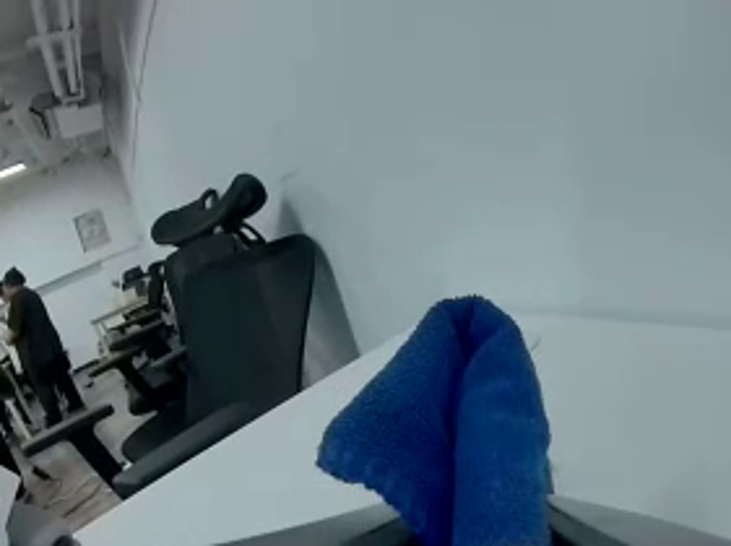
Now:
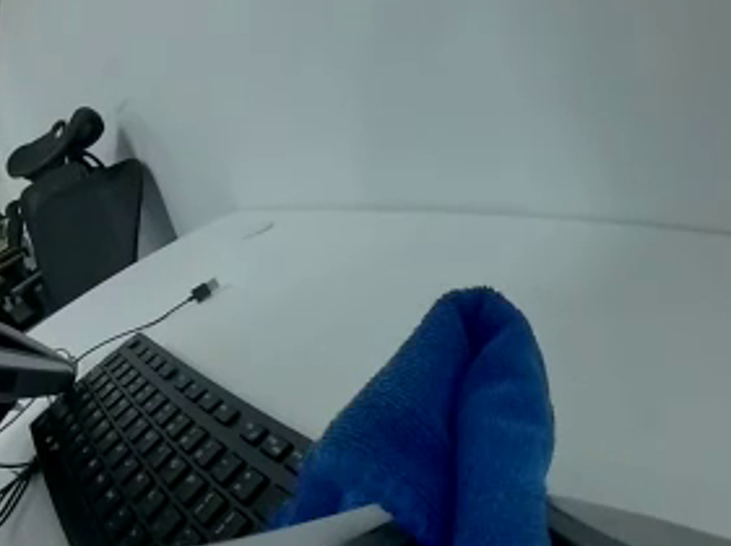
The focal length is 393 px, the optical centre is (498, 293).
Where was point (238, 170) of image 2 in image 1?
[459, 259]
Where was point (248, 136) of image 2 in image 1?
[484, 218]
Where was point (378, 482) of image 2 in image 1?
on the gripper
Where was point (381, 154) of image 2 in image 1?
[722, 254]
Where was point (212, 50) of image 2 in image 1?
[434, 108]
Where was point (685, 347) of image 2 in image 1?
out of view
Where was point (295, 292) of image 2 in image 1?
[726, 499]
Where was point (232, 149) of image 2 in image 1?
[455, 233]
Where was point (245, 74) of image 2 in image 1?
[490, 137]
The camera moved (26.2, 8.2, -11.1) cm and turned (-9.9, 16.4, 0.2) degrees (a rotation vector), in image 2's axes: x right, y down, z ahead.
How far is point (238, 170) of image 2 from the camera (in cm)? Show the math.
Match in image 1: (459, 259)
Lens distortion: too large to triangulate
Depth by eye ≈ 63.0 cm
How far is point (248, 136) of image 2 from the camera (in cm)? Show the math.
Match in image 1: (484, 218)
Lens distortion: too large to triangulate
Depth by eye ≈ 57.6 cm
